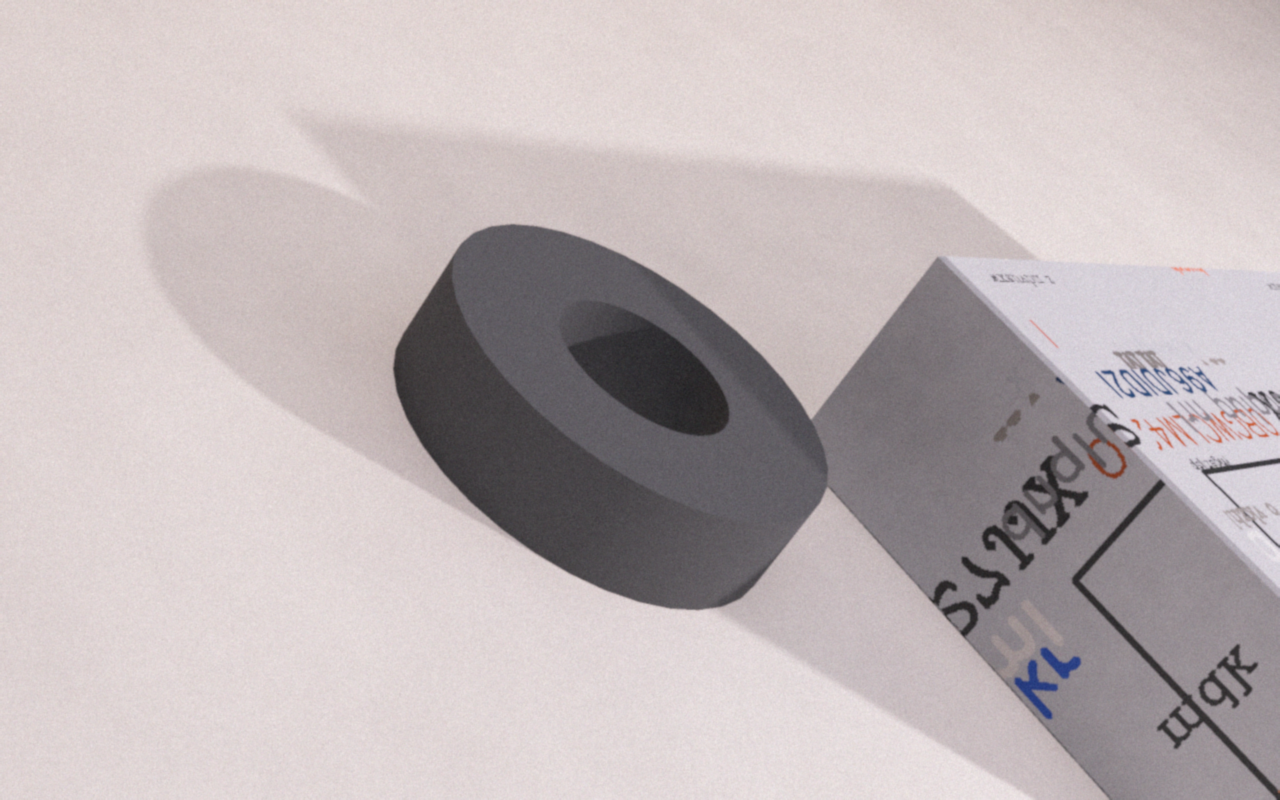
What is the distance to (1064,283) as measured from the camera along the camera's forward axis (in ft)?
1.271

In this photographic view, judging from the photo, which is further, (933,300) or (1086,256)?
(1086,256)

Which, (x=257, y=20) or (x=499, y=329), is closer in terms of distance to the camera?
(x=499, y=329)

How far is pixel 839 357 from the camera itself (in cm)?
42.8

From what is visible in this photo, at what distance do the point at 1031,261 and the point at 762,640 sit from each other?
0.345ft

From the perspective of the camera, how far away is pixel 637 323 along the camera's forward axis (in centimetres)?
34.3

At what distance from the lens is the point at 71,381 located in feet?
0.902

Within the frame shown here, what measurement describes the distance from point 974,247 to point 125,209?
0.274 meters

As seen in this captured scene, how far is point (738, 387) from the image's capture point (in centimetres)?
34.2

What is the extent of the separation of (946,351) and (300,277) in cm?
11.3

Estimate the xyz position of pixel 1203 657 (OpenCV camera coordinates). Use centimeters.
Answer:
(9.1, 4.2, 33.4)

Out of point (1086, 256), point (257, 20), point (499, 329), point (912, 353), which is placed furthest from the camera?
point (1086, 256)

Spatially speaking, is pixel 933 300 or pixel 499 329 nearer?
pixel 499 329

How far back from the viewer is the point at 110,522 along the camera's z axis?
10.12 inches

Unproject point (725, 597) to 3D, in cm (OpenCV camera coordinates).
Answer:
(1.3, 3.1, 32.2)

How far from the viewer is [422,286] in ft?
1.149

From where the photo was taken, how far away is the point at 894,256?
1.622 ft

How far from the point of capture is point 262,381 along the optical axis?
301 millimetres

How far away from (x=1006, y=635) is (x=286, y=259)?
138mm

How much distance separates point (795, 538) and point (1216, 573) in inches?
2.76

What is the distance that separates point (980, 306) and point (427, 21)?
0.151 m

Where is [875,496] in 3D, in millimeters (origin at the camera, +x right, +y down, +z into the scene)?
(42, 17, 370)

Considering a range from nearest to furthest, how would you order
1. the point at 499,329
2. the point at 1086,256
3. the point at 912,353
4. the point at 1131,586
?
the point at 499,329
the point at 1131,586
the point at 912,353
the point at 1086,256
